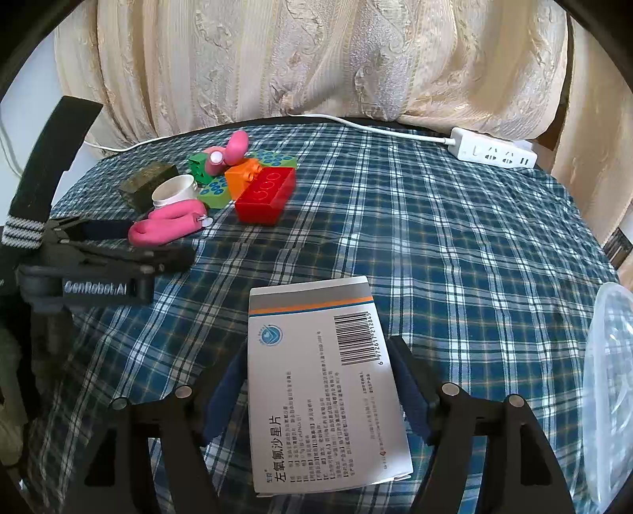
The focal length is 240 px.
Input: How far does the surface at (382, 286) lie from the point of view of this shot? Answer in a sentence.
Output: Its depth is about 5.9 inches.
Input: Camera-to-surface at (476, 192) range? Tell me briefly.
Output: 8.8 inches from the camera.
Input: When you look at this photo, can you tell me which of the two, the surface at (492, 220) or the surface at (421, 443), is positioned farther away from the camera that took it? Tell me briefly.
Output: The surface at (492, 220), I'd say.
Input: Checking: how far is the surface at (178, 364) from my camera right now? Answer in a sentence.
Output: It's 4.7 inches away.
